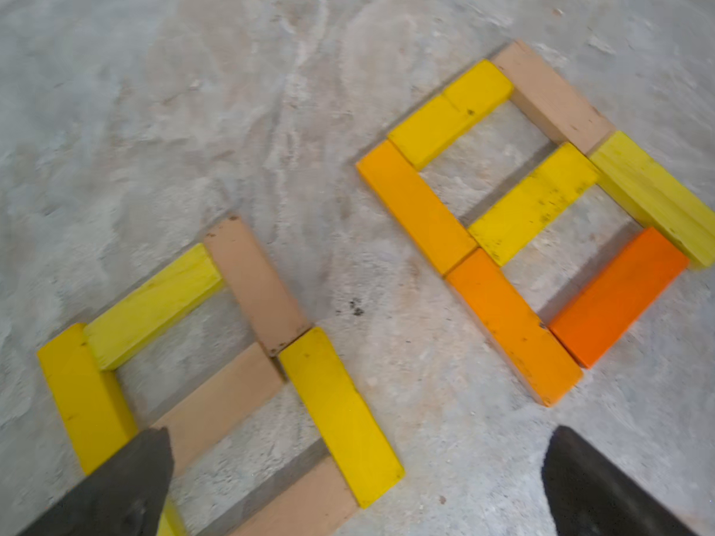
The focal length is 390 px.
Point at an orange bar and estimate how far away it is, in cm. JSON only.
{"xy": [425, 218], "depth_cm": 25.1}
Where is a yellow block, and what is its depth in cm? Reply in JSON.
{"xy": [370, 467], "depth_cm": 21.1}
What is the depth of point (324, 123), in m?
0.29
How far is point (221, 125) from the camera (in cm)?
29.4
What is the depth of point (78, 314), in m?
0.26
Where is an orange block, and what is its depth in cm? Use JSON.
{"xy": [593, 321], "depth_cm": 22.4}
